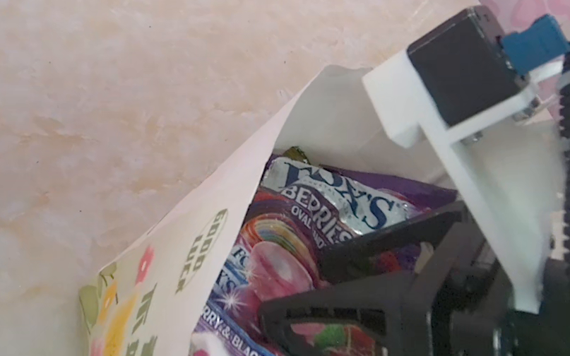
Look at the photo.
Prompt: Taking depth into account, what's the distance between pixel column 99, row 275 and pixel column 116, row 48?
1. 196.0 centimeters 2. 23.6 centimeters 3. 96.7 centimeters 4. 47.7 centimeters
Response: 2

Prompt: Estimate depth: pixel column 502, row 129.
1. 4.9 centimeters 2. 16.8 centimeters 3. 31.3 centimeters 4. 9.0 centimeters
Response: 2

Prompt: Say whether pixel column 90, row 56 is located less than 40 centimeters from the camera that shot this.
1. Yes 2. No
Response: 2

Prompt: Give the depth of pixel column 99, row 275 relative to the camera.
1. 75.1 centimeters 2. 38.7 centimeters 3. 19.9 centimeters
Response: 2

